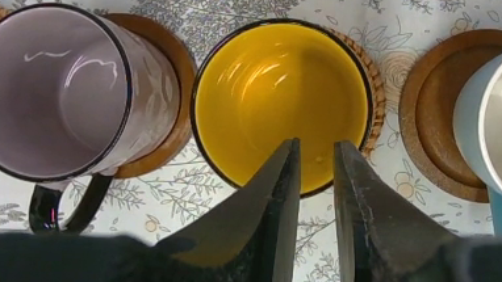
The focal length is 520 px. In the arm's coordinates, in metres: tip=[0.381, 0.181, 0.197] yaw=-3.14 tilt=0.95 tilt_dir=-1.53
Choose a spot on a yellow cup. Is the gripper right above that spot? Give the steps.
Yellow cup: at (280, 81)
Going straight down, the gripper lands at: (338, 139)
Offset right in the picture ≈ -0.037 m
Offset up in the picture ≈ 0.037 m
Picture right, in the arm's axes = (cos(yaw), sin(yaw)) = (cos(-3.14), sin(-3.14)) = (-1.000, -0.002)
Picture up, in the arm's axes = (-sin(yaw), cos(yaw)) = (0.002, -1.000)
Move = offset right × picture right + offset up × picture up = -0.037 × (-1.000, -0.002) + 0.037 × (0.002, -1.000) = (0.037, -0.037) m
Target = tip + move = (0.381, 0.181) + (0.037, -0.037) = (0.418, 0.144) m
Length of the move = √(0.037² + (-0.037)²) = 0.052 m
Lined up (within 0.02 m)? 0.052 ≥ 0.02, so no
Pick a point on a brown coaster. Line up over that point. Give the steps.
Brown coaster: at (438, 76)
Going straight down, the gripper lands at: (338, 139)
Offset right in the picture ≈ 0.063 m
Offset up in the picture ≈ 0.040 m
Picture right, in the arm's axes = (cos(yaw), sin(yaw)) = (cos(-3.14), sin(-3.14)) = (-1.000, -0.002)
Picture up, in the arm's axes = (-sin(yaw), cos(yaw)) = (0.002, -1.000)
Move = offset right × picture right + offset up × picture up = 0.063 × (-1.000, -0.002) + 0.040 × (0.002, -1.000) = (-0.063, -0.040) m
Target = tip + move = (0.381, 0.181) + (-0.063, -0.040) = (0.318, 0.141) m
Length of the move = √((-0.063)² + (-0.040)²) = 0.075 m
Lined up before moving (within 0.02 m)? 0.075 ≥ 0.02, so no
